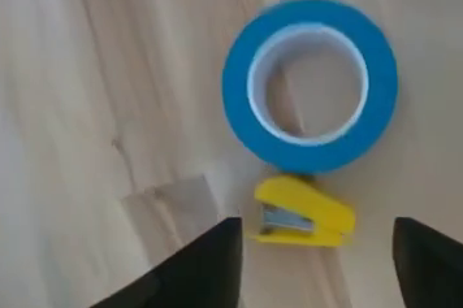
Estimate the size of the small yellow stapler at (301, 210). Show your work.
Real size ≈ 3.4 cm
Opposite edges: (262, 208), (353, 213)
Apparent size = sqrt((353 - 262)^2 + (213 - 208)^2) = 91 px
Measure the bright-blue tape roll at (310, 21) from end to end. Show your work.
Real size ≈ 6.0 cm
Opposite edges: (247, 147), (372, 22)
Apparent size = sqrt((372 - 247)^2 + (147 - 22)^2) = 177 px
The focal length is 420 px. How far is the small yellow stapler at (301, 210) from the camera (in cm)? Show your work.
Depth = focal length * real size / apparent size = 420 * 3.4 / 91 = 15.7 cm
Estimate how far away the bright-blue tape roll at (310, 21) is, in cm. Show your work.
Depth = focal length * real size / apparent size = 420 * 6.0 / 177 = 14.2 cm
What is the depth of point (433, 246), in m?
0.09
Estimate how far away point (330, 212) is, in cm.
15.4
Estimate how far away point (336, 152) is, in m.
0.14
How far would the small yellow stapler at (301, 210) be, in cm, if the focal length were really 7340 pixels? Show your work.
Depth = focal length * real size / apparent size = 7340 * 3.4 / 91 = 274.2 cm
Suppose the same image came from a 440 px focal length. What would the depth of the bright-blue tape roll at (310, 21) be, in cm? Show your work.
Depth = focal length * real size / apparent size = 440 * 6.0 / 177 = 14.9 cm
